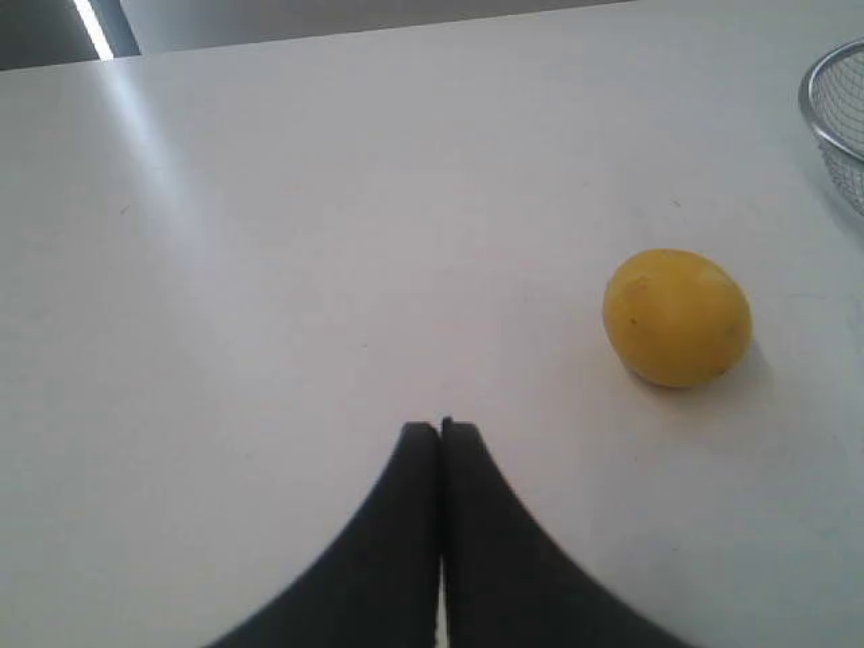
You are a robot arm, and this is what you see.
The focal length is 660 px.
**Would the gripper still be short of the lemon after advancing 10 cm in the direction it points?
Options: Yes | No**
Yes

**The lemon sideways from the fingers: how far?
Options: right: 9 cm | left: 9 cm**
right: 9 cm

